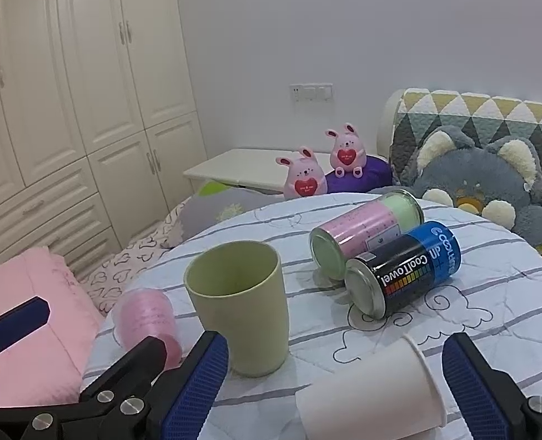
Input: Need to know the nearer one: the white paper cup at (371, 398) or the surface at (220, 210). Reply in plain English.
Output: Comparing the white paper cup at (371, 398) with the surface at (220, 210), the nearer to the camera is the white paper cup at (371, 398).
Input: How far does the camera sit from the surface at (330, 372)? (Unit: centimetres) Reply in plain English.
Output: From the lens, the surface at (330, 372) is about 26.7 cm away.
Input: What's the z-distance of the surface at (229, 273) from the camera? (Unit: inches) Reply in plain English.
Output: The surface at (229, 273) lies at roughly 11.9 in from the camera.
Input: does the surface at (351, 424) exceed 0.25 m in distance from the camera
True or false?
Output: False.
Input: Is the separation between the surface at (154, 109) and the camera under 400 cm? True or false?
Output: True.
